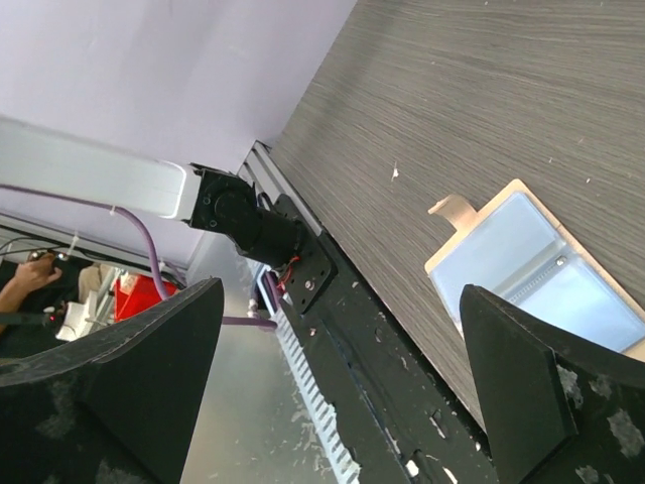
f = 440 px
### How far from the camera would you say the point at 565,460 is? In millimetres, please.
76 millimetres

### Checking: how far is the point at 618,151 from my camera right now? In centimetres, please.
26.8 centimetres

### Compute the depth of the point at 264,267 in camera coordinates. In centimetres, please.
60.3 centimetres

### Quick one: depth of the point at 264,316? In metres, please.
0.563 metres

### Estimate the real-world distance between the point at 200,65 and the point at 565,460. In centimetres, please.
72.0 centimetres

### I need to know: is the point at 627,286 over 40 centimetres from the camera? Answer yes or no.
no

